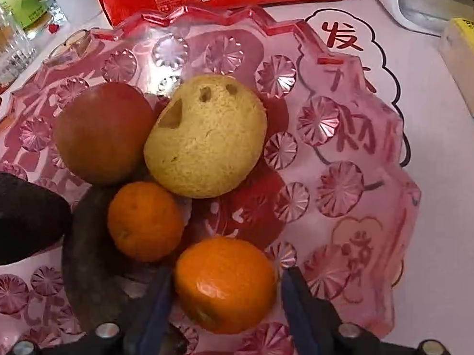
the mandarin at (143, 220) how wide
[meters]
0.044m.
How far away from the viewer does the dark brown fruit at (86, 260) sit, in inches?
5.7in.
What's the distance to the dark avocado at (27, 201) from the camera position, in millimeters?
136mm.
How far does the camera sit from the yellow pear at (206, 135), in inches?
5.4in.
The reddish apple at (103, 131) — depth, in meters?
0.154m.
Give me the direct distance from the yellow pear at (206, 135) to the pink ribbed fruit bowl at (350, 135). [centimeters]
7.2cm.
